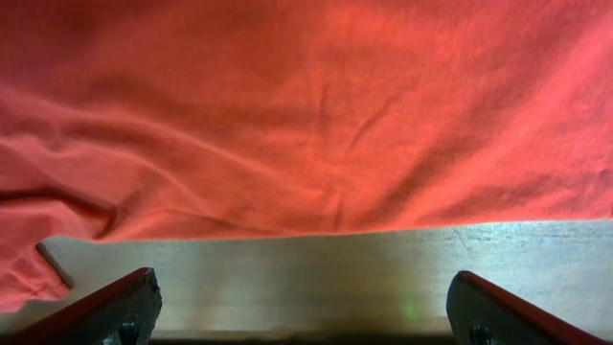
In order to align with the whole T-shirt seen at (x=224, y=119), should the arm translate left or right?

The answer is left.

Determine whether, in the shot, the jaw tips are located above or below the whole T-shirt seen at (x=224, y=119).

The jaw tips appear below the whole T-shirt seen at (x=224, y=119) in the shot.

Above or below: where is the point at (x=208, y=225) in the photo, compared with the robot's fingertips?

The point at (x=208, y=225) appears above the robot's fingertips in the photo.

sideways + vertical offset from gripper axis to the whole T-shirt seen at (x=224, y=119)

Go 0.046 m to the left and 0.024 m up.

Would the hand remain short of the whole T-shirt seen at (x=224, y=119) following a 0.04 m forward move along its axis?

yes

